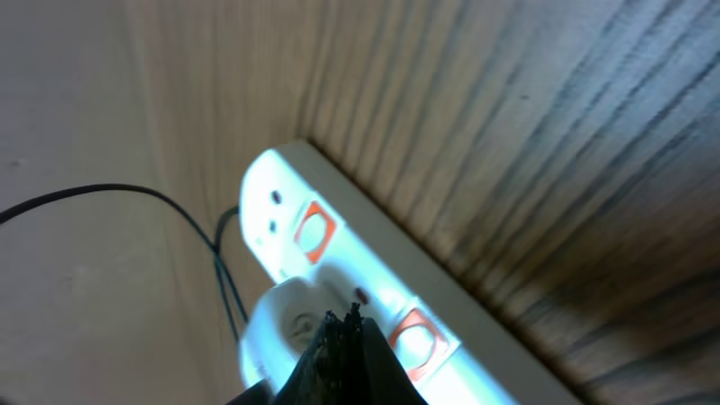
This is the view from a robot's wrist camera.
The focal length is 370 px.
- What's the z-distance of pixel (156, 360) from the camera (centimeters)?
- About 76.5 cm
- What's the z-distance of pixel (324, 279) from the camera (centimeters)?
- About 14.0 cm
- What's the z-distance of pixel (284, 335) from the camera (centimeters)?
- About 11.2 cm
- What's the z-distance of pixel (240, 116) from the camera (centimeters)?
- About 20.8 cm
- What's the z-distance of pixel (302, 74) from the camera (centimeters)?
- About 15.1 cm
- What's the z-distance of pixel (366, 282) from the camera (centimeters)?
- About 12.6 cm
